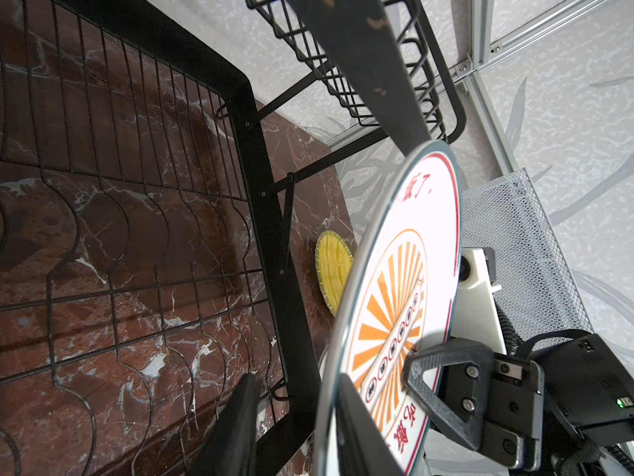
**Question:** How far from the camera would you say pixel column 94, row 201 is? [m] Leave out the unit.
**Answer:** 0.216

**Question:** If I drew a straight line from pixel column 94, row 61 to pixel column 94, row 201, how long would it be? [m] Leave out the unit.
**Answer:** 0.143

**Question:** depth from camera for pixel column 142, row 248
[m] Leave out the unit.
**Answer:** 0.241

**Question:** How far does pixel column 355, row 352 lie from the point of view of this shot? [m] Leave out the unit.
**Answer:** 0.110

